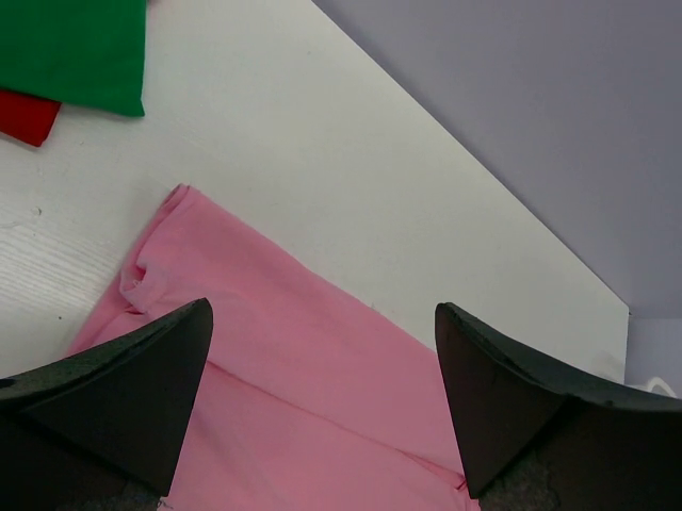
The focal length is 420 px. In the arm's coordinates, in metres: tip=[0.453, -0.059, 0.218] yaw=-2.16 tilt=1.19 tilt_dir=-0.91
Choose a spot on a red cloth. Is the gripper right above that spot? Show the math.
Red cloth: at (27, 116)
Spot straight below the gripper: (169, 323)
Error right in the picture ≈ -0.100 m
Error up in the picture ≈ 0.119 m
Picture right, in the arm's axes = (cos(yaw), sin(yaw)) = (cos(-2.16), sin(-2.16)) = (-0.556, -0.831)
Picture up, in the arm's axes = (-sin(yaw), cos(yaw)) = (0.831, -0.556)
Move = error right * picture right + error up * picture up = -0.100 * (-0.556, -0.831) + 0.119 * (0.831, -0.556) = (0.154, 0.017) m
Target = tip + move = (0.453, -0.059) + (0.154, 0.017) = (0.607, -0.042) m
Length of the move = sqrt(0.154^2 + 0.017^2) = 0.155 m
Lined up (within 0.02 m)? 0.155 >= 0.02, so no
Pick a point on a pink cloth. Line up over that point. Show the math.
Pink cloth: at (321, 414)
Spot straight below the gripper: (169, 323)
Error right in the picture ≈ 0.137 m
Error up in the picture ≈ -0.076 m
Picture right, in the arm's axes = (cos(yaw), sin(yaw)) = (cos(-2.16), sin(-2.16)) = (-0.556, -0.831)
Picture up, in the arm's axes = (-sin(yaw), cos(yaw)) = (0.831, -0.556)
Move = error right * picture right + error up * picture up = 0.137 * (-0.556, -0.831) + (-0.076) * (0.831, -0.556) = (-0.139, -0.072) m
Target = tip + move = (0.453, -0.059) + (-0.139, -0.072) = (0.314, -0.131) m
Length of the move = sqrt((-0.139)^2 + (-0.072)^2) = 0.157 m
Lined up before the move (within 0.02 m)? 0.157 >= 0.02, so no
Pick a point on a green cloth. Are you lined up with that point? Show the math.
Green cloth: at (75, 52)
Spot straight below the gripper: (169, 323)
Error right in the picture ≈ -0.082 m
Error up in the picture ≈ 0.163 m
Picture right, in the arm's axes = (cos(yaw), sin(yaw)) = (cos(-2.16), sin(-2.16)) = (-0.556, -0.831)
Picture up, in the arm's axes = (-sin(yaw), cos(yaw)) = (0.831, -0.556)
Move = error right * picture right + error up * picture up = -0.082 * (-0.556, -0.831) + 0.163 * (0.831, -0.556) = (0.181, -0.022) m
Target = tip + move = (0.453, -0.059) + (0.181, -0.022) = (0.634, -0.081) m
Length of the move = sqrt(0.181^2 + (-0.022)^2) = 0.182 m
Lined up (within 0.02 m)? 0.182 >= 0.02, so no
